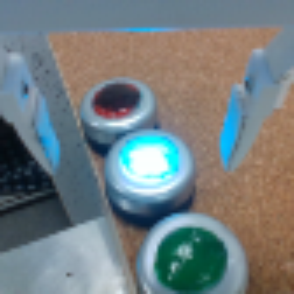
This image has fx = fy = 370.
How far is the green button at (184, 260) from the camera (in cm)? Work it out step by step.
True size ≈ 4.0 cm
Edge pixels: (155, 260), (225, 260)
Size in the image = 225 - 155 = 70 px
Distance from the camera = focal length * true size / size in the image = 370 * 4.0 / 70 = 21.1 cm
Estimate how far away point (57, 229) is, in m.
1.78
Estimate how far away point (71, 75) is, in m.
0.41
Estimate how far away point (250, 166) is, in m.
0.30
